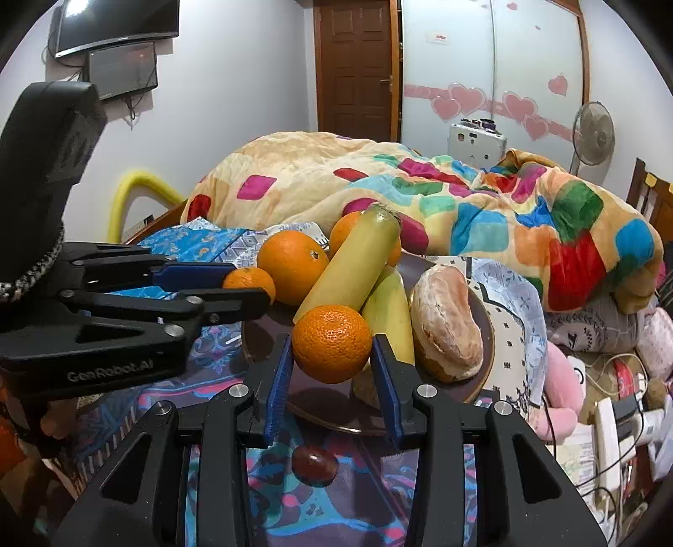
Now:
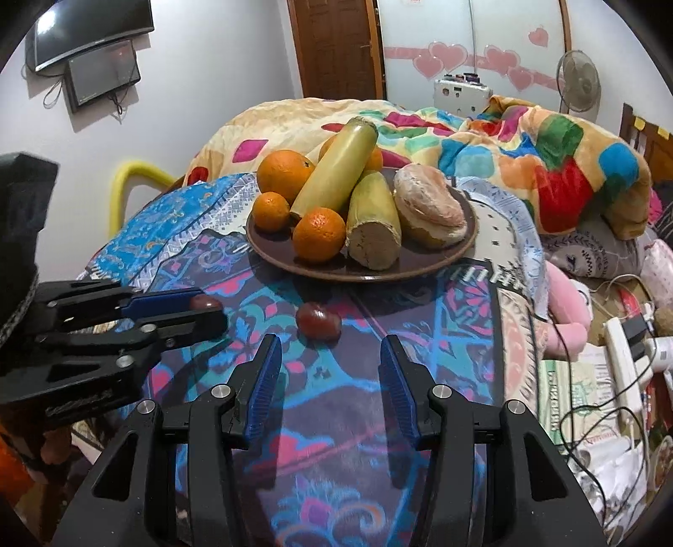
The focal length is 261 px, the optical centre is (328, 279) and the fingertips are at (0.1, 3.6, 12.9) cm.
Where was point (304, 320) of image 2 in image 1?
[299, 460]
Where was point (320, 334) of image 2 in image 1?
[314, 478]
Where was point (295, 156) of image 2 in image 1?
[303, 244]
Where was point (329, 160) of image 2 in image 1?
[345, 261]
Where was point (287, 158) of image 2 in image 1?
[294, 248]
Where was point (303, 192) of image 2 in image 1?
[312, 296]
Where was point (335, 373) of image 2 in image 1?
[327, 511]
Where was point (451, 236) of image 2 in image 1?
[466, 375]
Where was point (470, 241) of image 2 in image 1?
[485, 377]
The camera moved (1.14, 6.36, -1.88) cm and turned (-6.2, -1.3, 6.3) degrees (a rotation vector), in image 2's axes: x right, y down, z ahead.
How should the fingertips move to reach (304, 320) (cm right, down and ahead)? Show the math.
Same point in image 1: (299, 460)
Lens distortion: too large to triangulate
Depth by eye ≈ 14.3 cm
Right of the camera = (x − centre x) × depth ÷ focal length = (304 − 328) × 14.3 ÷ 261 = -1.3 cm
Down from the camera = (y − centre y) × depth ÷ focal length = (320 − 279) × 14.3 ÷ 261 = 2.2 cm
Offset = (right, down, depth) − fingertips = (-1.3, 2.2, 14.3) − (0.1, 3.6, 12.9) = (-1.4, -1.4, 1.4) cm
Would closing now pinch that exact spot? no
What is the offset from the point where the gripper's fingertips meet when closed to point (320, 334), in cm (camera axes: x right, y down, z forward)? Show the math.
Same point in image 1: (314, 478)
Lens distortion: too large to triangulate
Depth by eye ≈ 13.9 cm
Right of the camera = (x − centre x) × depth ÷ focal length = (320 − 328) × 13.9 ÷ 261 = -0.4 cm
Down from the camera = (y − centre y) × depth ÷ focal length = (334 − 279) × 13.9 ÷ 261 = 2.9 cm
Offset = (right, down, depth) − fingertips = (-0.4, 2.9, 13.9) − (0.1, 3.6, 12.9) = (-0.5, -0.7, 1.0) cm
Would closing now pinch that exact spot? maybe
